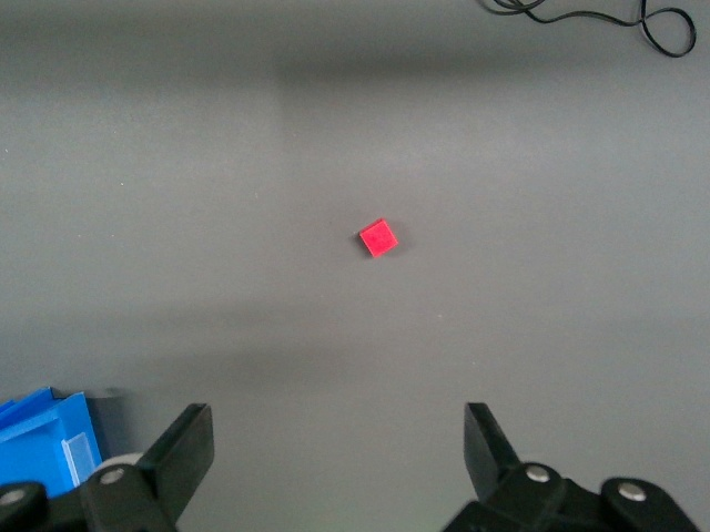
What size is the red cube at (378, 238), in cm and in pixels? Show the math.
Real size ~ 4.2 cm
Edge pixels: (370, 225), (387, 252)
Size in pixels = sqrt((387 - 370)**2 + (252 - 225)**2) = 32 px
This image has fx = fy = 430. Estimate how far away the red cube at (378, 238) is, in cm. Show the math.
Depth = focal length * real size / size in pixels = 430 * 4.2 / 32 = 56.4 cm
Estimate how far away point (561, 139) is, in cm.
55.2
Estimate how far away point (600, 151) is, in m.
0.555
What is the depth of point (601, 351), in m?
0.602
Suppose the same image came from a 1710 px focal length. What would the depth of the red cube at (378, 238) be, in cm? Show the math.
Depth = focal length * real size / size in pixels = 1710 * 4.2 / 32 = 224.4 cm
